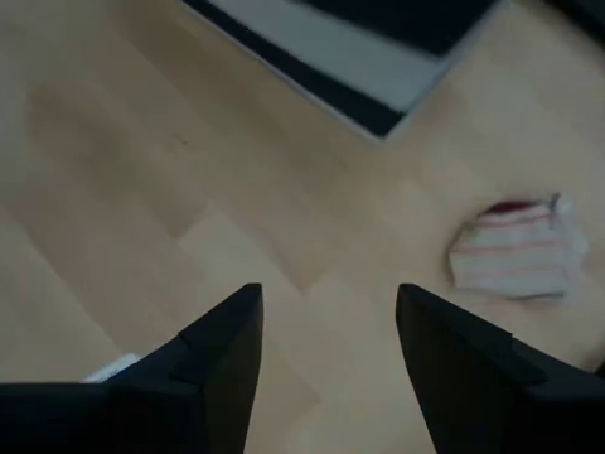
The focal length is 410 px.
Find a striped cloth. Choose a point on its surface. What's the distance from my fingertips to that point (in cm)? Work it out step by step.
Where the fingertips would meet: pixel (331, 299), depth ≈ 10.9 cm
Striped cloth: pixel (519, 250), depth ≈ 32.9 cm
Forward = object depth - fingertip depth = 32.9 - 10.9 = 22.0 cm
Right of the fingertips ≈ 17.4 cm
Down from the fingertips ≈ -0.2 cm
Straight-line distance = √(forward² + right² + down²) = √(22.0² + 17.4² + (-0.2)²) = 28.0 cm
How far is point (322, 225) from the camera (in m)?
0.333
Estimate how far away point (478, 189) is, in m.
0.338
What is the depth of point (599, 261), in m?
0.326
